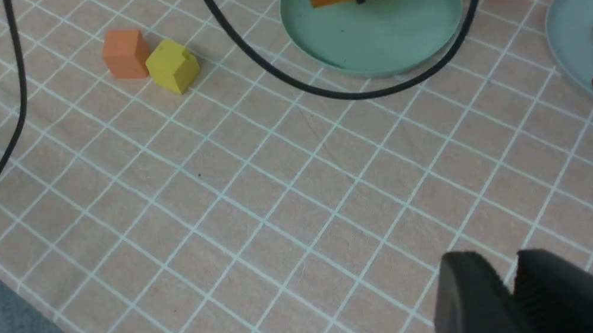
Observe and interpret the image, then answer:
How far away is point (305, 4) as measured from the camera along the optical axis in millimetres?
584

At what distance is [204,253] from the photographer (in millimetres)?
462

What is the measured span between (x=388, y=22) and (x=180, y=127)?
241 mm

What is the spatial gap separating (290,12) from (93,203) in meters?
0.28

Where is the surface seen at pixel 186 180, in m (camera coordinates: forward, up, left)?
(0.497, -0.013, 0.102)

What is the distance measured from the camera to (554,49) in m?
0.53

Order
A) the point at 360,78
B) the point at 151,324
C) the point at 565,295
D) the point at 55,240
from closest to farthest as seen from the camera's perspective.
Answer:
the point at 565,295, the point at 151,324, the point at 55,240, the point at 360,78

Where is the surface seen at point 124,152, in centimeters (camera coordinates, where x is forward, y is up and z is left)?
(51.6, 1.3, 16.5)

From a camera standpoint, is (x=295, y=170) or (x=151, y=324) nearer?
(x=151, y=324)

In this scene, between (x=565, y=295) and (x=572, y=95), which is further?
(x=572, y=95)

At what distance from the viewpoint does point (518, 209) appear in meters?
0.46

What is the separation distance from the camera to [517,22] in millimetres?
559

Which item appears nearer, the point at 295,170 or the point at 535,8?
the point at 295,170

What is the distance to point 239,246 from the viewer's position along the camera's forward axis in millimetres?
463

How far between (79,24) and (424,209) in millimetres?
426

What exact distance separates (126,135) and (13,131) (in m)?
0.12

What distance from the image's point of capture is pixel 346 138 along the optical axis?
50.7 centimetres

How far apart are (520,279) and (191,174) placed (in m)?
0.42

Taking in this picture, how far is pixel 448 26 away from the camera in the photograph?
1.810 feet

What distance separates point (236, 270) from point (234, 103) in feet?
0.56

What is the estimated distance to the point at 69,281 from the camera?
0.46 meters

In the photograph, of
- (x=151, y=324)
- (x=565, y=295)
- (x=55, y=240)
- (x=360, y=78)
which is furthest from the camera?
(x=360, y=78)

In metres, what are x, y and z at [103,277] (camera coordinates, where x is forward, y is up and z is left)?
(0.458, -0.095, 0.165)
